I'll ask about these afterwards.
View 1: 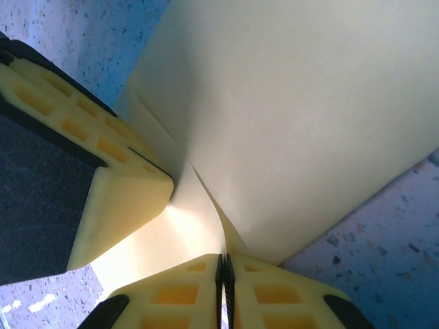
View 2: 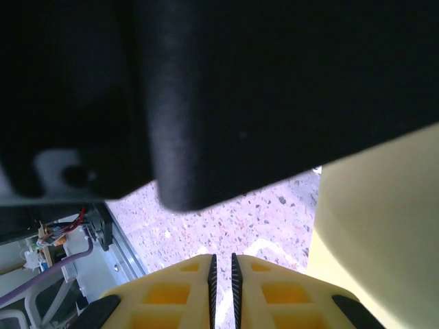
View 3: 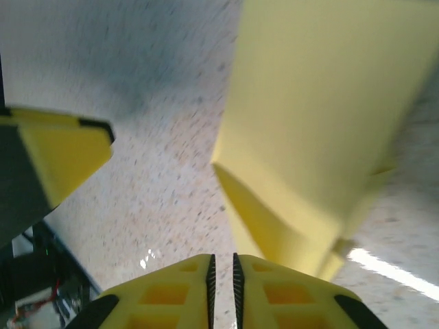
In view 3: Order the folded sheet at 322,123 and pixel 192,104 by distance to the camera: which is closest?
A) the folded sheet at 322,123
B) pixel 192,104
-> A)
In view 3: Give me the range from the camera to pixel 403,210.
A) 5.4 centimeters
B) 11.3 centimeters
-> B)
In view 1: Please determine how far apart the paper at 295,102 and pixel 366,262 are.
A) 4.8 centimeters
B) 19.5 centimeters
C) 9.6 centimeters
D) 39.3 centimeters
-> A)
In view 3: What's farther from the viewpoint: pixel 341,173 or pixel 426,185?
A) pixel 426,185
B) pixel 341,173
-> B)
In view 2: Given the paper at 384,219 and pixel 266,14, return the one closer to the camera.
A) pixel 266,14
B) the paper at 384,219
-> A)
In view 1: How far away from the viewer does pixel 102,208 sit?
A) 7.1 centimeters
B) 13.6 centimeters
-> A)
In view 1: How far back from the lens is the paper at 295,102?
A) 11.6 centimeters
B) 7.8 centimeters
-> B)
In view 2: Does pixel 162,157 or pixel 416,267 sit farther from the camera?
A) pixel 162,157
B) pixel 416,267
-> B)
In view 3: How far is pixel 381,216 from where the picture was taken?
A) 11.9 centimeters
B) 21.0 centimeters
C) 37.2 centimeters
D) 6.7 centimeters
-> A)
